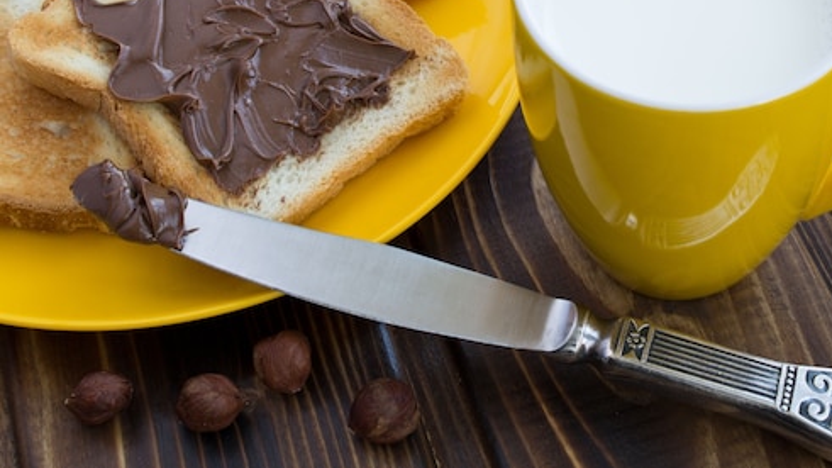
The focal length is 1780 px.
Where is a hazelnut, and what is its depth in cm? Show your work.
Pixel: (385, 411)
Endpoints: (348, 424), (416, 401)
Apparent size = √((416 − 348)² + (424 − 401)²) = 72 px
True size ≈ 1.6 cm
Depth = focal length × true size / apparent size = 1780 × 1.6 / 72 = 39.6 cm
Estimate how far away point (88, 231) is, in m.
0.43
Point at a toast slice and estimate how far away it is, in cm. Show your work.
Pixel: (160, 126)
Endpoints: (11, 34), (465, 85)
Apparent size = √((465 − 11)² + (85 − 34)²) = 457 px
True size ≈ 11.2 cm
Depth = focal length × true size / apparent size = 1780 × 11.2 / 457 = 43.6 cm
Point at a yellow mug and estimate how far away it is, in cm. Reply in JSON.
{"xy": [712, 68], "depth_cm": 36.2}
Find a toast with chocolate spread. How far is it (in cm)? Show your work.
Pixel: (248, 55)
Endpoints: (17, 24), (465, 85)
Apparent size = √((465 − 17)² + (85 − 24)²) = 452 px
True size ≈ 11.1 cm
Depth = focal length × true size / apparent size = 1780 × 11.1 / 452 = 43.7 cm
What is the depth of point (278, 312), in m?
0.42
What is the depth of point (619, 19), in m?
0.37
